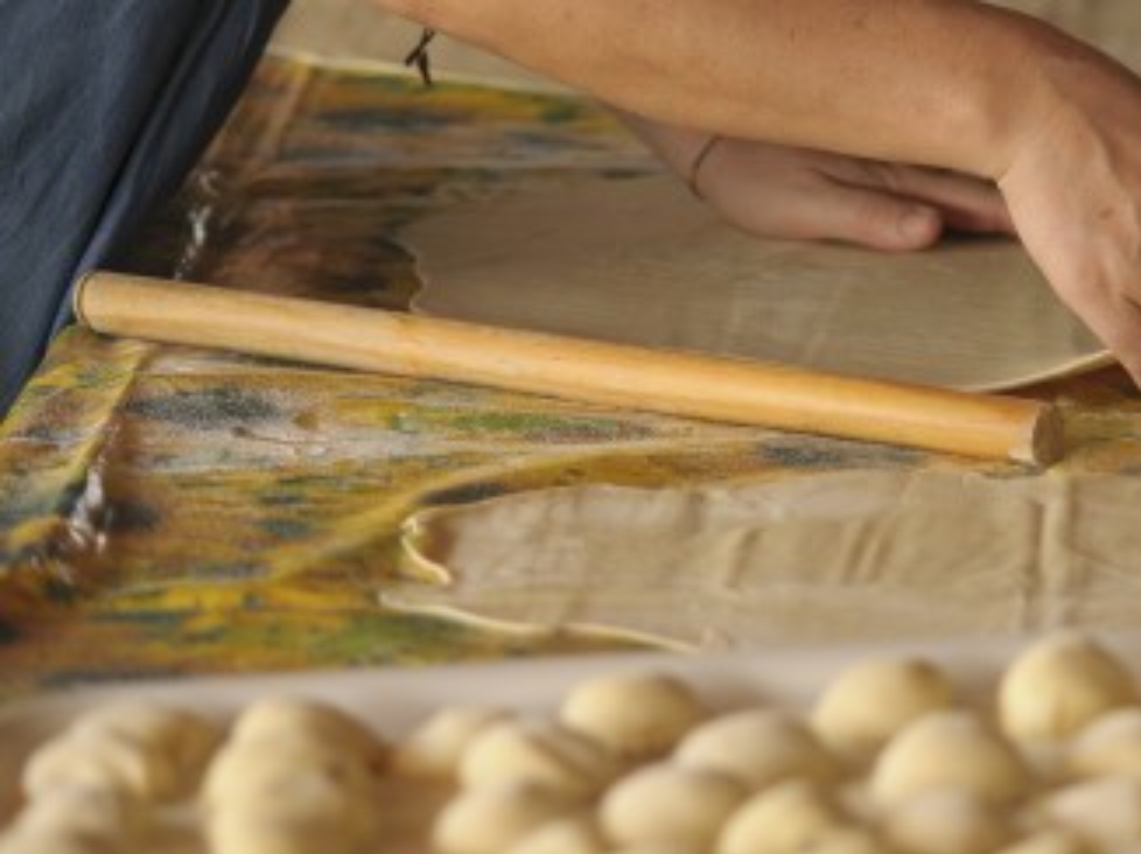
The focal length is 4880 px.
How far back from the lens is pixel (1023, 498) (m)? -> 1.718 metres.
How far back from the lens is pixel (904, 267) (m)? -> 2.012 metres.
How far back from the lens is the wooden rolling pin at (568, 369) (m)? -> 1.806 metres.
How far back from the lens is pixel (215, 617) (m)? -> 1.629 metres.
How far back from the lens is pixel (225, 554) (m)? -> 1.680 metres.
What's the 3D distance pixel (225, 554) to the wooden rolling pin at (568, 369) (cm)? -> Roughly 17.6 centimetres in a straight line.
